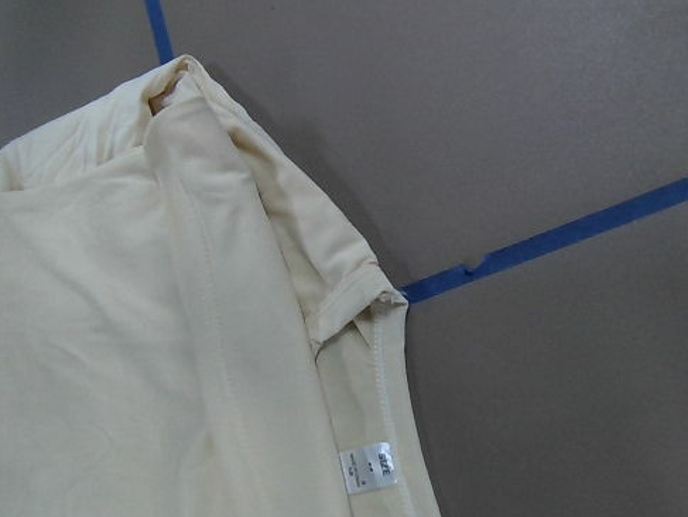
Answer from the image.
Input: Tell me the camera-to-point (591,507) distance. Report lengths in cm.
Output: 27.4 centimetres
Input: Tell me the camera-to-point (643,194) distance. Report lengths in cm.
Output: 28.8 centimetres
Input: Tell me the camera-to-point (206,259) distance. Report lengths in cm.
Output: 36.4 centimetres
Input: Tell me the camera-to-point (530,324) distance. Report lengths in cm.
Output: 29.7 centimetres
